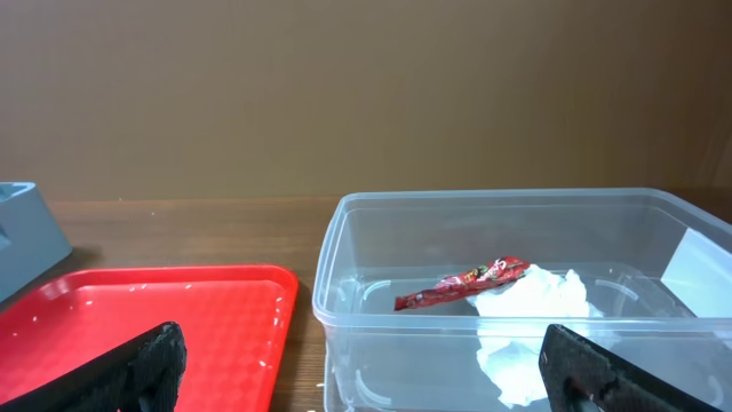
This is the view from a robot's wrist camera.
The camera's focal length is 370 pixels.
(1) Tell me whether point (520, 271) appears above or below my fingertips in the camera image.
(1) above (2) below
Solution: 1
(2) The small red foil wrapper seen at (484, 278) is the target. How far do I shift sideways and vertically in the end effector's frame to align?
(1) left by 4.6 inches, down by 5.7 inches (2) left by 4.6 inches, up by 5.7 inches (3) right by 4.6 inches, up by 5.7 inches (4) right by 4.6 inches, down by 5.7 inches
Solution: 4
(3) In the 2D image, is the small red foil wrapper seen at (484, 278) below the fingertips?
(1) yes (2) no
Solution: 2
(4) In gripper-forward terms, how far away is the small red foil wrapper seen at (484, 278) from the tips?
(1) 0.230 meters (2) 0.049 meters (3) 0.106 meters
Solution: 1
